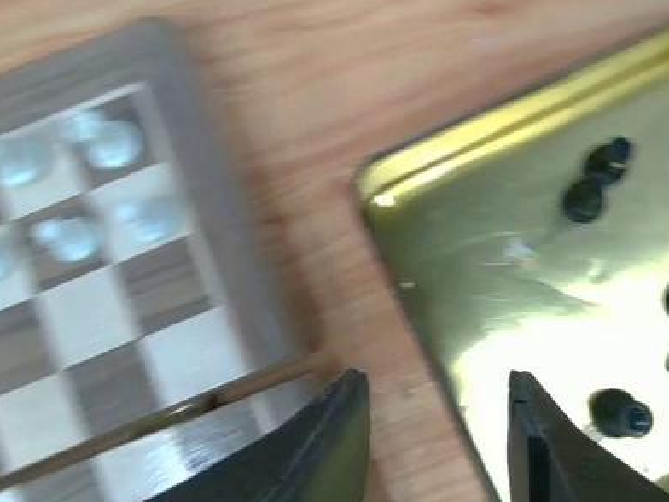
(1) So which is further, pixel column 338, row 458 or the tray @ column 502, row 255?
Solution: It would be the tray @ column 502, row 255.
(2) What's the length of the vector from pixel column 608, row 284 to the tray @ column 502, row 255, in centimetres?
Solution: About 4.5 centimetres, straight-line.
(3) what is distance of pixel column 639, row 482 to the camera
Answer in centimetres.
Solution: About 8.3 centimetres from the camera.
